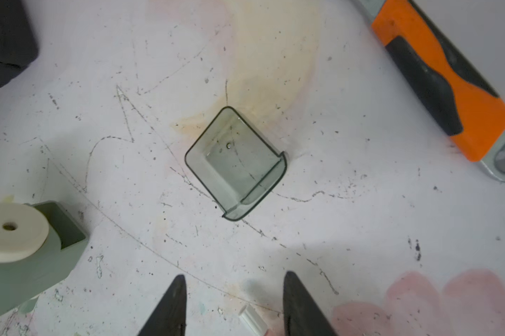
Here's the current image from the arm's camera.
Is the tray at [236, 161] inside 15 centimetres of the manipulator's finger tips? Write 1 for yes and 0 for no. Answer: 1
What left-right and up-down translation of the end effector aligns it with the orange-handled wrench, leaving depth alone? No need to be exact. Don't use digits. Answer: right by eleven centimetres, up by seven centimetres
